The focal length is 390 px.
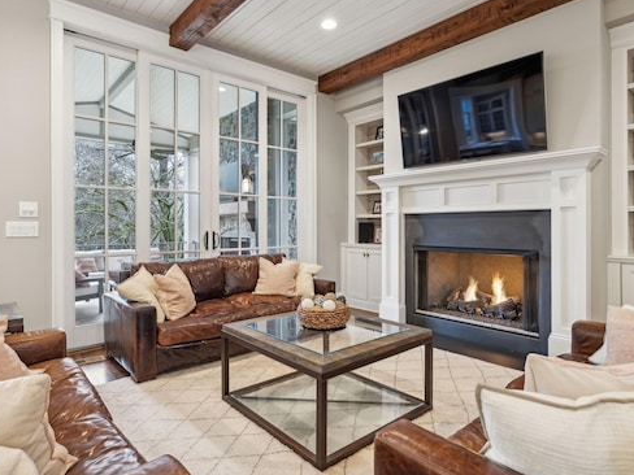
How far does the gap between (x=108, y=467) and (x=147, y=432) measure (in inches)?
43.6

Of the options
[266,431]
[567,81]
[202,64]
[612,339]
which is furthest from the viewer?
[202,64]

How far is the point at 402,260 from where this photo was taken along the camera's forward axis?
14.0 ft

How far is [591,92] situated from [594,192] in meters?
0.77

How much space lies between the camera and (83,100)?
3299 millimetres

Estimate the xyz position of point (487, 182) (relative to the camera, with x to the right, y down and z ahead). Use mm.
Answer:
(1536, -506, 3632)

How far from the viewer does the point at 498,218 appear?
142 inches

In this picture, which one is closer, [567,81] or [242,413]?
[242,413]

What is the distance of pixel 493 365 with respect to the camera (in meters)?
3.19

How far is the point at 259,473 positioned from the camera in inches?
69.4

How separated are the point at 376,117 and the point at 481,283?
2.40 m

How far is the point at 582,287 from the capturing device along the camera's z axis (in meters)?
3.10

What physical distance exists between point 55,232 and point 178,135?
1.47 metres

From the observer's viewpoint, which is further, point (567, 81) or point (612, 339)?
point (567, 81)

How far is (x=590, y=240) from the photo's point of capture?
3.09 meters

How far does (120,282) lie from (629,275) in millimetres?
3999

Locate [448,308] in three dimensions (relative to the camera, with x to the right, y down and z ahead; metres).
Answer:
(1.35, 0.72, 4.17)

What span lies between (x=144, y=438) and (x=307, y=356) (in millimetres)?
953

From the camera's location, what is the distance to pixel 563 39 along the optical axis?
3199mm

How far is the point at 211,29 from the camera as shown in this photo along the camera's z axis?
3339 millimetres

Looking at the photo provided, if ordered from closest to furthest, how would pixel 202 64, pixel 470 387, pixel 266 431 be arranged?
pixel 266 431 → pixel 470 387 → pixel 202 64

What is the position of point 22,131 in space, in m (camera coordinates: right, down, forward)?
(-2.32, -0.84, 2.92)

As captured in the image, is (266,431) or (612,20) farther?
(612,20)
